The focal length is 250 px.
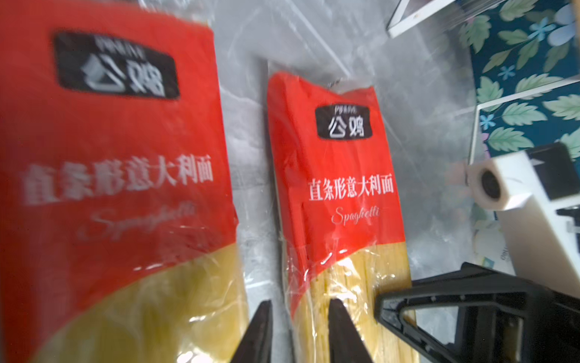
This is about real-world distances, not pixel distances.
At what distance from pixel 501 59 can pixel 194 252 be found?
2.351ft

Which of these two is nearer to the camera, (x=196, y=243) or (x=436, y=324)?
(x=196, y=243)

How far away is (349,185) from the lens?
152 mm

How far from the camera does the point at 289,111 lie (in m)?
0.148

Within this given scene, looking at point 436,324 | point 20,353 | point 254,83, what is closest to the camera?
point 20,353

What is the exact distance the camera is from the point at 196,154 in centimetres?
11.9

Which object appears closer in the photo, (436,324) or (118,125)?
(118,125)

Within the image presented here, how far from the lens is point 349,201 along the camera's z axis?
0.151 metres

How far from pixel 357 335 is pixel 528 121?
66.5 cm

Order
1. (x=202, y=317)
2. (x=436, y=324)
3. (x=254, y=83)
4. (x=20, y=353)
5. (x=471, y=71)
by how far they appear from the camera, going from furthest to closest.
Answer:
(x=471, y=71) → (x=436, y=324) → (x=254, y=83) → (x=202, y=317) → (x=20, y=353)

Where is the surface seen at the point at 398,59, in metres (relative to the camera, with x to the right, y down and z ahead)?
(0.137, -0.144, 0.304)

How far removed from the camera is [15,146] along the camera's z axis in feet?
0.279

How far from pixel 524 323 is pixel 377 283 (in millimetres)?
73

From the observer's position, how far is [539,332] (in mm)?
122

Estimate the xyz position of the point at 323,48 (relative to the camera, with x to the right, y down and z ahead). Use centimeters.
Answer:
(3.0, -11.1, 21.8)

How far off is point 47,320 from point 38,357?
11 mm

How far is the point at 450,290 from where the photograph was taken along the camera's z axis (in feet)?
0.462

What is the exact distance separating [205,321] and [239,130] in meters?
0.099

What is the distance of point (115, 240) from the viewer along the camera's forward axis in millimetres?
98

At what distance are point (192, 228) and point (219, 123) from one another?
51mm

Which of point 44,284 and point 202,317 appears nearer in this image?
point 44,284

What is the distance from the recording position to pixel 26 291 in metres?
0.087

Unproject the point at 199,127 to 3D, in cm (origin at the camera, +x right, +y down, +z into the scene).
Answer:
(-4.3, -2.4, 12.2)
